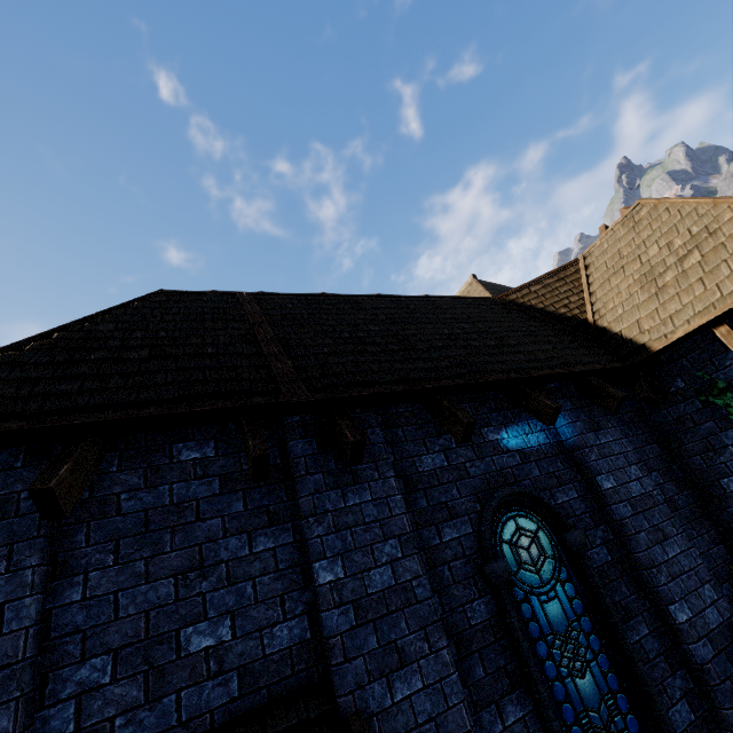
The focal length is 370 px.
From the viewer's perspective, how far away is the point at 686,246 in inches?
230

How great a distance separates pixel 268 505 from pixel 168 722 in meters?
1.54

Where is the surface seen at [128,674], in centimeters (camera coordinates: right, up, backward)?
(-168, -217, -259)

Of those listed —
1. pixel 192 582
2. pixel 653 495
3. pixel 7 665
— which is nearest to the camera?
pixel 7 665

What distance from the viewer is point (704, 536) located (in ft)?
17.0

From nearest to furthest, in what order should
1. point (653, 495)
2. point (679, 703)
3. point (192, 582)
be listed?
point (192, 582)
point (679, 703)
point (653, 495)

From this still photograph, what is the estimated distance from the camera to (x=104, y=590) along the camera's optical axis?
2777 mm

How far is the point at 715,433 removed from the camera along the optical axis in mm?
5348

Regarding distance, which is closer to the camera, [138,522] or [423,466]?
[138,522]

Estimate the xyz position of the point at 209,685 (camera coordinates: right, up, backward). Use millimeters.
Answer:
(-1159, -2347, -2697)

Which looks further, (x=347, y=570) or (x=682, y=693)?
(x=682, y=693)

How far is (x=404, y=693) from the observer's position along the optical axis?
2895mm

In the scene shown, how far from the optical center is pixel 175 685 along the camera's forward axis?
2.64m

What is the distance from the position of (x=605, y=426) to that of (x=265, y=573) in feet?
16.3

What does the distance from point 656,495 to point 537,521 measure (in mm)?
1973

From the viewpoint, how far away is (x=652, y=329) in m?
5.75

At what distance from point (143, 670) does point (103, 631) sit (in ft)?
1.32

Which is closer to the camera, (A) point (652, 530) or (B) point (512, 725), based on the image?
(B) point (512, 725)

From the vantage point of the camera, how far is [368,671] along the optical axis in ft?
9.48

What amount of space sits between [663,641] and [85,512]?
604 cm

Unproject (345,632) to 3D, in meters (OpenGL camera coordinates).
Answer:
(-0.17, -2.16, -2.97)

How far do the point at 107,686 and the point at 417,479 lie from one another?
9.88 feet

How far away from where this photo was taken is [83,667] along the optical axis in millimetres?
2535
